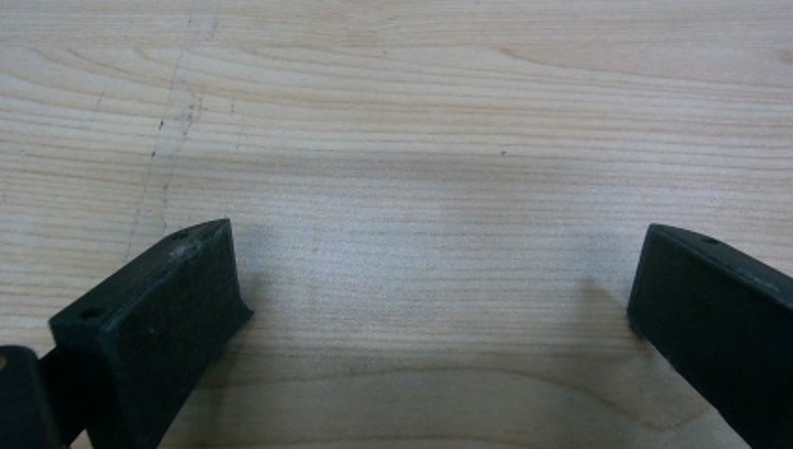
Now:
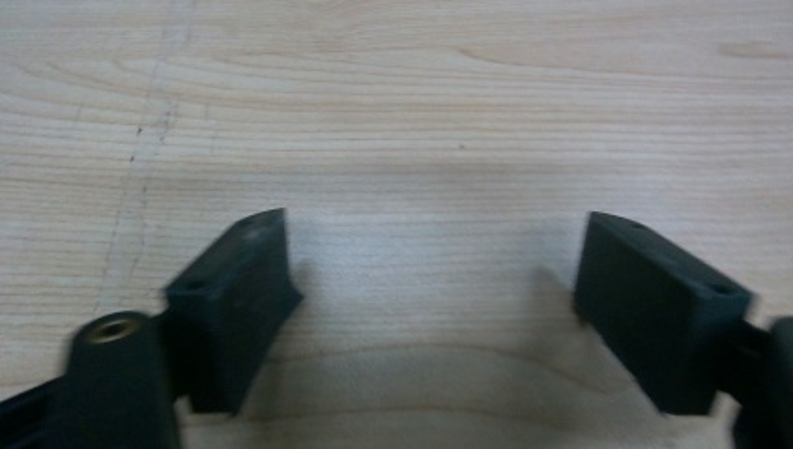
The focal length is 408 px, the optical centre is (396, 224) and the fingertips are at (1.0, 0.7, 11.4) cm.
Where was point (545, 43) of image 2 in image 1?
[592, 45]
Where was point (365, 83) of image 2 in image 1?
[400, 81]
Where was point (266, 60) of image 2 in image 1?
[296, 53]
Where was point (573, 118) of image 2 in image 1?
[623, 126]
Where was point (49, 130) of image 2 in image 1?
[68, 120]
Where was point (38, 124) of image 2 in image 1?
[57, 113]
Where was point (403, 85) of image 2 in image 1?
[440, 84]
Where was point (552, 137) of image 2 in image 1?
[600, 146]
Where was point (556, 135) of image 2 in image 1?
[605, 144]
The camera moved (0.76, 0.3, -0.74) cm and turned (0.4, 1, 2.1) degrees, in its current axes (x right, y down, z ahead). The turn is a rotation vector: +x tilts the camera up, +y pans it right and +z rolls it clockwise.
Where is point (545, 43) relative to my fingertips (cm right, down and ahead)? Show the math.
Same point in image 1: (592, 45)
Lens distortion: small
With the camera's turn undone = (592, 45) rotated by (-0.4, -1, -2.1) degrees = (576, 43)
Parallax in x = 576 - 545 = 31 px
Pixels from centre = 576 - 396 = 180 px
Depth = (focal length * move right - pixels from centre * move ahead) / parallax = (408 * 0.76 - 180 * (-0.74)) / 31 = (310.08 - (-133.2)) / 31 = 443.28 / 31 = 14.3 cm
Right of the camera = (x - centre x) * depth / focal length = (545 - 396) * 14.3 / 408 = 5.2 cm
Down from the camera = (y - centre y) * depth / focal length = (43 - 224) * 14.3 / 408 = -6.3 cm
Offset = (right, down, depth) - fingertips = (5.2, -6.3, 14.3) - (1.0, 0.7, 11.4) = (4.2, -7.0, 2.9) cm
Between the fingers? no
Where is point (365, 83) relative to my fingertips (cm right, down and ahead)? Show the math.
Same point in image 1: (400, 81)
Lens distortion: small
With the camera's turn undone = (400, 81) rotated by (-0.4, -1, -2.1) degrees = (388, 84)
Parallax in x = 388 - 365 = 23 px
Pixels from centre = 388 - 396 = -8 px
Depth = (focal length * move right - pixels from centre * move ahead) / parallax = (408 * 0.76 - (-8) * (-0.74)) / 23 = (310.08 - 5.92) / 23 = 304.16 / 23 = 13.2 cm
Right of the camera = (x - centre x) * depth / focal length = (365 - 396) * 13.2 / 408 = -1.0 cm
Down from the camera = (y - centre y) * depth / focal length = (83 - 224) * 13.2 / 408 = -4.6 cm
Offset = (right, down, depth) - fingertips = (-1.0, -4.6, 13.2) - (1.0, 0.7, 11.4) = (-2.0, -5.3, 1.8) cm
Between the fingers? no
